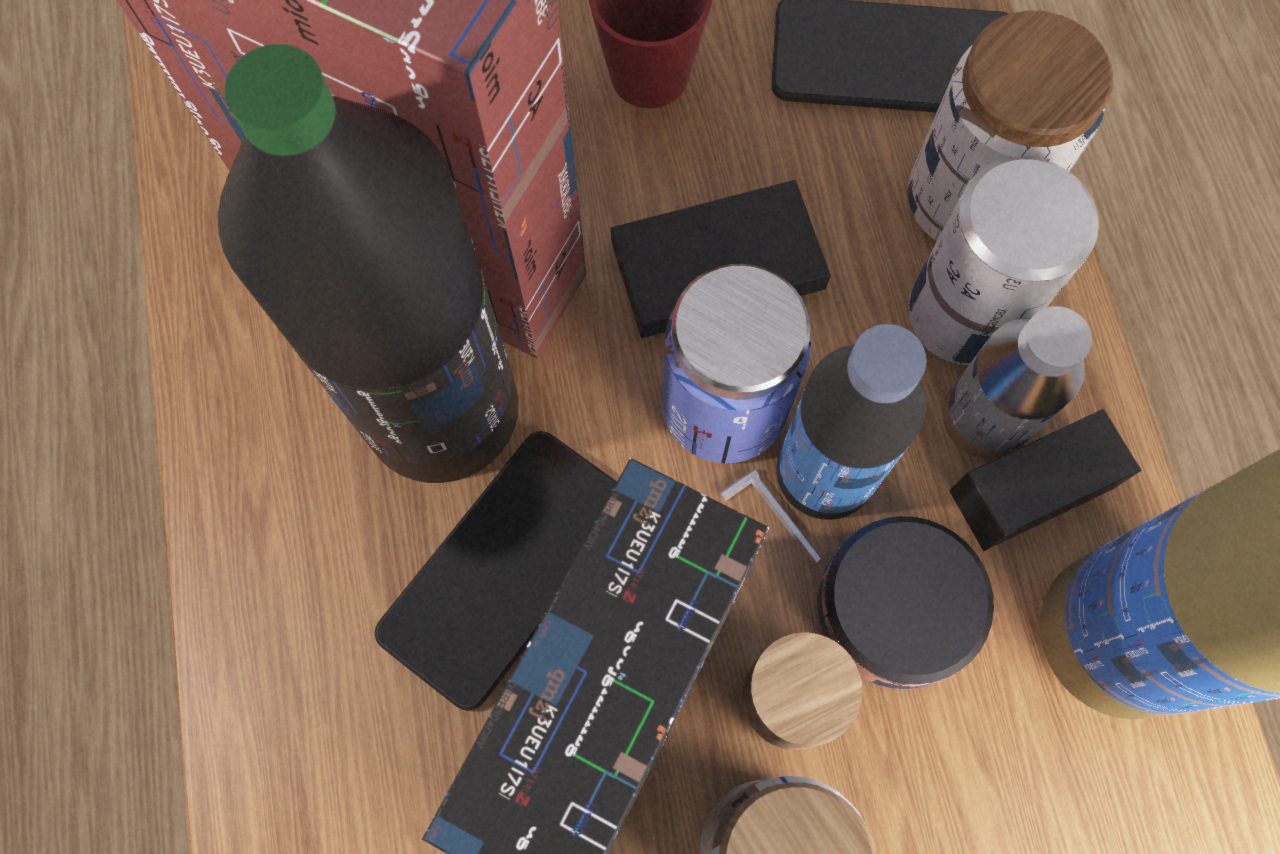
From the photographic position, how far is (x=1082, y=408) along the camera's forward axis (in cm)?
65.7

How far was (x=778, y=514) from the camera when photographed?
63.5 cm

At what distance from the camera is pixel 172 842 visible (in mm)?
1480

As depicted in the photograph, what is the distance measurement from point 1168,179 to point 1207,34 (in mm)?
270

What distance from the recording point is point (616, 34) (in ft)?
2.104

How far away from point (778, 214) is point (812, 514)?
6.80 inches

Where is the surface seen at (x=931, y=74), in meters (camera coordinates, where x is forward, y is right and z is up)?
(0.712, 0.176, 0.213)

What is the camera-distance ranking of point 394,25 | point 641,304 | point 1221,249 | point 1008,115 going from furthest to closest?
1. point 1221,249
2. point 641,304
3. point 1008,115
4. point 394,25

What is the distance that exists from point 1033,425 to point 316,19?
384 mm

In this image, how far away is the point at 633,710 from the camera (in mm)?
422

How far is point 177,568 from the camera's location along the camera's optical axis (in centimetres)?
63.1

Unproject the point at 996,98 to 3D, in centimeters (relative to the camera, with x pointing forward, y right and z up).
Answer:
(56.6, 17.1, 15.8)

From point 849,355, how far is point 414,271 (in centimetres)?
19.3

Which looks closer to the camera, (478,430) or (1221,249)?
(478,430)

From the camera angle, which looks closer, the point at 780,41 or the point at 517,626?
the point at 517,626

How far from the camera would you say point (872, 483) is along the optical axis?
0.573m

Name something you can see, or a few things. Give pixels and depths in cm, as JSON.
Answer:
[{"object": "jar", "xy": [1011, 107], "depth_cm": 56.5}, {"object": "cylinder", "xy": [802, 692], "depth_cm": 55.8}]

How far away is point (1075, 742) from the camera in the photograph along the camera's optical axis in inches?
23.72
